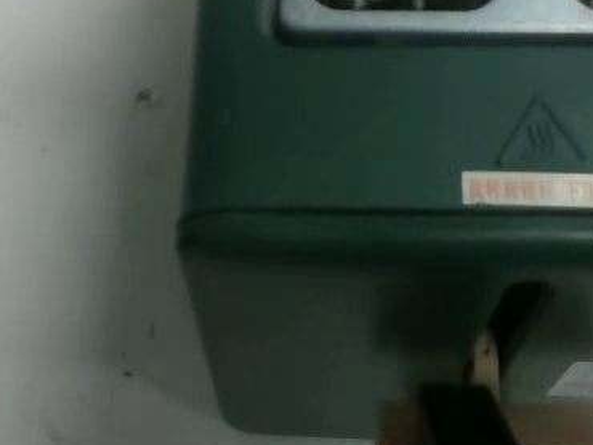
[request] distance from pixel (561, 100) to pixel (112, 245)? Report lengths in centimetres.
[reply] The estimated distance from pixel (112, 245) to pixel (561, 100) is 20.3 centimetres.
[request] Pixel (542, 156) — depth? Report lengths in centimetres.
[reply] The distance from the camera to pixel (542, 156) is 16.7 centimetres.
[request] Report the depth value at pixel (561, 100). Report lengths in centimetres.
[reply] The range from the camera to pixel (561, 100) is 17.1 centimetres.
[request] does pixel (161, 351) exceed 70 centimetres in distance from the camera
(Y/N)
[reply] N
